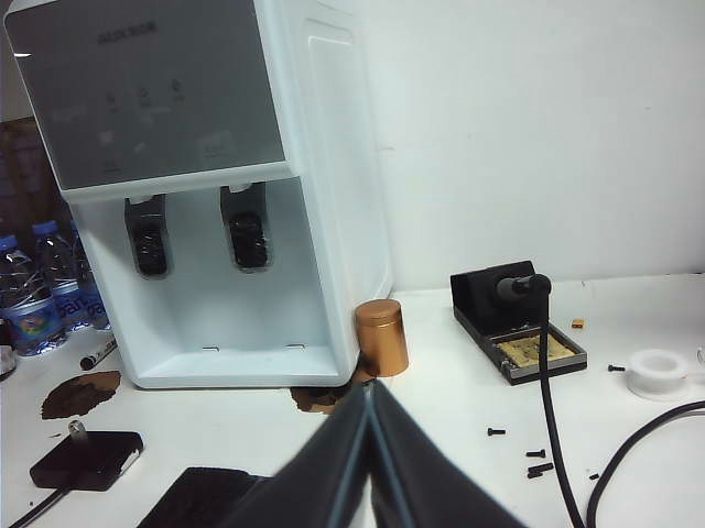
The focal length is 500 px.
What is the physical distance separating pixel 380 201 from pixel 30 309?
1.640 feet

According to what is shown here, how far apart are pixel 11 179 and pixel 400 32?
72.94 inches

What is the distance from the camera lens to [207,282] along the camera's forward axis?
519 mm

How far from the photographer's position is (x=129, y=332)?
52.4 cm

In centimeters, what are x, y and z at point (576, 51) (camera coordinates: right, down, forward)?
(23.7, -23.1, 54.8)

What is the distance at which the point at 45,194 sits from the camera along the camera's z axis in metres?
1.864

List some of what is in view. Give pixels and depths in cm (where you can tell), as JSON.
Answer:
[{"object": "flash drive", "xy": [76, 428], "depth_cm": 44.4}, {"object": "box", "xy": [86, 460], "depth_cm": 40.8}, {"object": "sponge", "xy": [534, 351]}]

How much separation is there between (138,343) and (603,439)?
447 millimetres

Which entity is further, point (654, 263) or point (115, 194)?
point (654, 263)

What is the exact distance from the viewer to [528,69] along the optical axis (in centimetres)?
56.5

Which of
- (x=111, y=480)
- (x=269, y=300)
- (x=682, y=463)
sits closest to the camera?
(x=682, y=463)

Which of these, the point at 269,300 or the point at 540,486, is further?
the point at 269,300

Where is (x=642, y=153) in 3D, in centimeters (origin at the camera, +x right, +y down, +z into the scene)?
(32.1, -12.4, 57.0)

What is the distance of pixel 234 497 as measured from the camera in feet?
1.128

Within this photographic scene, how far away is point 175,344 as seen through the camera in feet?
1.847

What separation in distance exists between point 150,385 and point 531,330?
1.327ft

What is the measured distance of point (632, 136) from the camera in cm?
56.6

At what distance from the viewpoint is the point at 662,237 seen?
59.8 centimetres
